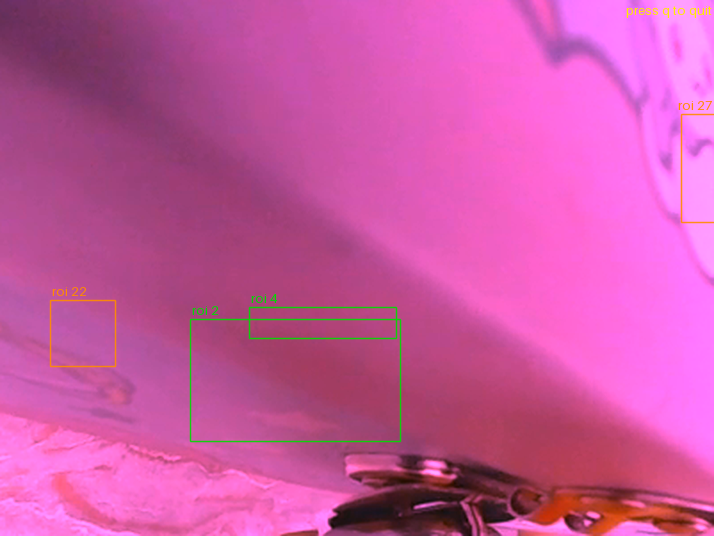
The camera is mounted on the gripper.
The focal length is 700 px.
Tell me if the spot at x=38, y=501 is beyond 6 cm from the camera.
Yes

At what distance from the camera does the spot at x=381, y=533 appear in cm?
Approximately 7.5 cm

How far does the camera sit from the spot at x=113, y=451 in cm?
Approximately 15.1 cm

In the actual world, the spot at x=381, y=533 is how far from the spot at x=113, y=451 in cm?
Approximately 9.4 cm

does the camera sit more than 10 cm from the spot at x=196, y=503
Yes

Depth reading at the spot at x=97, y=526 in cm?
Approximately 15.2 cm

